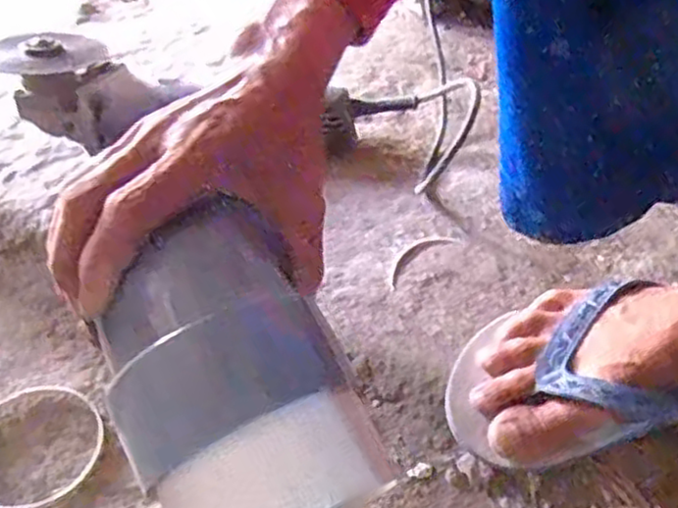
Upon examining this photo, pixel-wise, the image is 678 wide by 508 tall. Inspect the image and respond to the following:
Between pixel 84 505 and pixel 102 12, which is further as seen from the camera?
pixel 102 12

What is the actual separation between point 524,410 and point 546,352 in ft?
0.122

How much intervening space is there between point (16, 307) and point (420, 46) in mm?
442

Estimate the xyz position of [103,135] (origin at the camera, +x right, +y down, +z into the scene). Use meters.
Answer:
(-0.195, -0.098, 0.618)

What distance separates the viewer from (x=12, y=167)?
0.645 meters

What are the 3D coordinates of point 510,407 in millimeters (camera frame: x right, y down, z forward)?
(103, 92, 428)

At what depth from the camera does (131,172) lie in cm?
30.1

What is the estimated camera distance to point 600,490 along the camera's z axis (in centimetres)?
43.9

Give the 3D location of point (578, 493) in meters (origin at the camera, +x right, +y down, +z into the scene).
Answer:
(0.149, 0.149, 0.439)

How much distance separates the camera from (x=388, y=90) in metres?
0.717

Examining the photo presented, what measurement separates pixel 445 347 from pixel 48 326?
30.7cm

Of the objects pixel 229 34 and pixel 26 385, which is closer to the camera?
pixel 26 385

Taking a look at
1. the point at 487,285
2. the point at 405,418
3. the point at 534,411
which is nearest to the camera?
the point at 534,411

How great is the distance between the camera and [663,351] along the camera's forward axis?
0.397 metres

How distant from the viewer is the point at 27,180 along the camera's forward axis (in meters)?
0.631

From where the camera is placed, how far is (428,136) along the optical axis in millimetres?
653

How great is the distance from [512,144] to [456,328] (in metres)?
0.243

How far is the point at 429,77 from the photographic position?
0.738m

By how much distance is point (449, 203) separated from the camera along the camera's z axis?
1.946ft

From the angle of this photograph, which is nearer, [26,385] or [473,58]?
[26,385]

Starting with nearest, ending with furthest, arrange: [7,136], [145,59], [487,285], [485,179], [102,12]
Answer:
[487,285], [485,179], [7,136], [145,59], [102,12]

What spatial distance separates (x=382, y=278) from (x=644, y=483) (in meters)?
0.221

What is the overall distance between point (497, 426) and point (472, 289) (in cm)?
12.3
